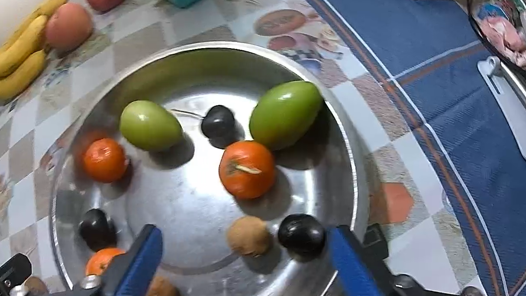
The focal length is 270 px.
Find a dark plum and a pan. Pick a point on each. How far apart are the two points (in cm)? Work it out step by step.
Dark plum: pixel (301, 235), depth ~ 14.5 cm
Pan: pixel (350, 129), depth ~ 15.2 cm
Difference across the image ~ 6.9 cm
Depth difference = 15.2 - 14.5 = 0.7 cm
Straight-line distance = sqrt(difference across the image**2 + depth difference**2) = sqrt(6.9**2 + 0.7**2) = 6.9 cm
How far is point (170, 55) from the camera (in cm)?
20.7
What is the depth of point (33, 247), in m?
0.203
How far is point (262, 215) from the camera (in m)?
0.176
